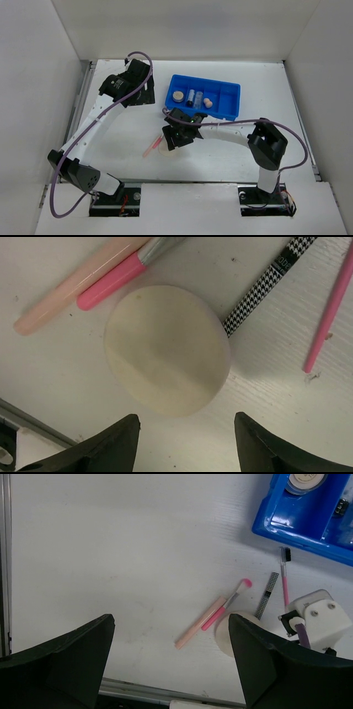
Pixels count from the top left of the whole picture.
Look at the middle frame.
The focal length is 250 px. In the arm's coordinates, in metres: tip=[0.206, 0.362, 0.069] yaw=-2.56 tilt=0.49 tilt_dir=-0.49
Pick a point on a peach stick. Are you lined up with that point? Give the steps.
Peach stick: at (74, 291)
Spot straight below the gripper: (196, 399)
Error right in the picture ~ -0.086 m
Error up in the picture ~ 0.068 m
Picture right, in the arm's axes = (cos(yaw), sin(yaw)) = (cos(-2.56), sin(-2.56)) = (-0.836, -0.549)
Picture up, in the arm's axes = (-sin(yaw), cos(yaw)) = (0.549, -0.836)
Move = error right * picture right + error up * picture up = -0.086 * (-0.836, -0.549) + 0.068 * (0.549, -0.836) = (0.109, -0.010) m
Target = tip + move = (0.206, 0.362) + (0.109, -0.010) = (0.315, 0.352) m
Distance to move = sqrt(0.109**2 + (-0.010)**2) = 0.109 m
Lined up (within 0.02 m)? 0.109 >= 0.02, so no
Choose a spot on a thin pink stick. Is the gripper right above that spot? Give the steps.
Thin pink stick: at (336, 298)
Spot straight below the gripper: (196, 399)
Error right in the picture ~ 0.075 m
Error up in the picture ~ 0.065 m
Picture right, in the arm's axes = (cos(yaw), sin(yaw)) = (cos(-2.56), sin(-2.56)) = (-0.836, -0.549)
Picture up, in the arm's axes = (-sin(yaw), cos(yaw)) = (0.549, -0.836)
Move = error right * picture right + error up * picture up = 0.075 * (-0.836, -0.549) + 0.065 * (0.549, -0.836) = (-0.027, -0.096) m
Target = tip + move = (0.206, 0.362) + (-0.027, -0.096) = (0.179, 0.266) m
Distance to move = sqrt((-0.027)**2 + (-0.096)**2) = 0.100 m
Lined up (within 0.02 m)? 0.100 >= 0.02, so no
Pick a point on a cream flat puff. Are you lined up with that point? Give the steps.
Cream flat puff: at (167, 349)
Spot straight below the gripper: (196, 399)
Error right in the picture ~ -0.018 m
Error up in the picture ~ 0.035 m
Picture right, in the arm's axes = (cos(yaw), sin(yaw)) = (cos(-2.56), sin(-2.56)) = (-0.836, -0.549)
Picture up, in the arm's axes = (-sin(yaw), cos(yaw)) = (0.549, -0.836)
Move = error right * picture right + error up * picture up = -0.018 * (-0.836, -0.549) + 0.035 * (0.549, -0.836) = (0.034, -0.019) m
Target = tip + move = (0.206, 0.362) + (0.034, -0.019) = (0.240, 0.343) m
Distance to move = sqrt(0.034**2 + (-0.019)**2) = 0.039 m
Lined up (within 0.02 m)? 0.039 >= 0.02, so no
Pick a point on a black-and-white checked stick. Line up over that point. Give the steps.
Black-and-white checked stick: at (271, 279)
Spot straight below the gripper: (196, 399)
Error right in the picture ~ 0.041 m
Error up in the picture ~ 0.075 m
Picture right, in the arm's axes = (cos(yaw), sin(yaw)) = (cos(-2.56), sin(-2.56)) = (-0.836, -0.549)
Picture up, in the arm's axes = (-sin(yaw), cos(yaw)) = (0.549, -0.836)
Move = error right * picture right + error up * picture up = 0.041 * (-0.836, -0.549) + 0.075 * (0.549, -0.836) = (0.007, -0.085) m
Target = tip + move = (0.206, 0.362) + (0.007, -0.085) = (0.213, 0.277) m
Distance to move = sqrt(0.007**2 + (-0.085)**2) = 0.085 m
Lined up already (within 0.02 m)? 0.085 >= 0.02, so no
